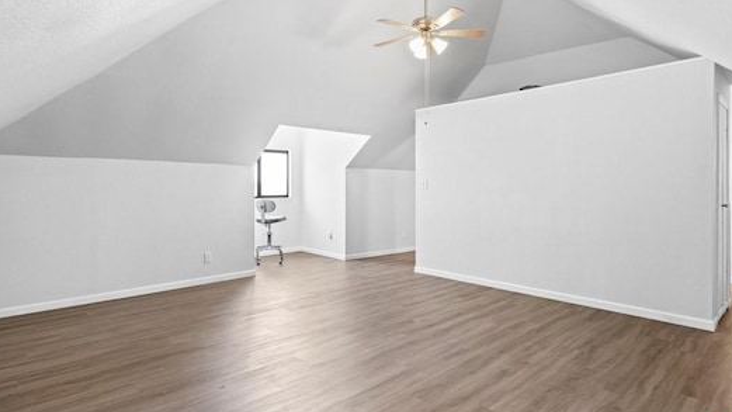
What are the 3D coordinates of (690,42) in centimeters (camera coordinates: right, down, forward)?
(260, -131, 326)

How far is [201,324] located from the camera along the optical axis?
151 inches

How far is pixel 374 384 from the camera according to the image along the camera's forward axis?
2.63m

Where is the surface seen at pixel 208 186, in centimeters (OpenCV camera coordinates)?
(-210, -26, 548)

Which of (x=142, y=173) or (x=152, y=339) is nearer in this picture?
(x=152, y=339)

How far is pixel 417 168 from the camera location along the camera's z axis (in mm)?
6091

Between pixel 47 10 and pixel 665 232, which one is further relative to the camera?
pixel 665 232

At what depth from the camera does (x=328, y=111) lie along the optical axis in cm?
582

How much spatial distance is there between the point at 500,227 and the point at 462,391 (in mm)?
2959

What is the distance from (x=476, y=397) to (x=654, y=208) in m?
2.77

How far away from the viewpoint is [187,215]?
529cm

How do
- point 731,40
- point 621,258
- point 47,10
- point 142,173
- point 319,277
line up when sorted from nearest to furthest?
1. point 47,10
2. point 731,40
3. point 621,258
4. point 142,173
5. point 319,277

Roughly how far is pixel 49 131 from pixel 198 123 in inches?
55.2

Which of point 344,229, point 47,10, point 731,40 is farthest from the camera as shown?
point 344,229

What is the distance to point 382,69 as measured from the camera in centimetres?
567

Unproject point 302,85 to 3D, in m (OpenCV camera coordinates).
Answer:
(-0.79, -1.51, 5.11)

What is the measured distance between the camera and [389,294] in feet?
16.1

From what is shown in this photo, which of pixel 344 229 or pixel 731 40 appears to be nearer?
pixel 731 40

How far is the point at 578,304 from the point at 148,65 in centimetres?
500

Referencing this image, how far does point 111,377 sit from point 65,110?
8.77 feet

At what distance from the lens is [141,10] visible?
2.25 metres

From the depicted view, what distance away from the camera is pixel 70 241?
443 centimetres

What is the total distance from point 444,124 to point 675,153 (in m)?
2.69
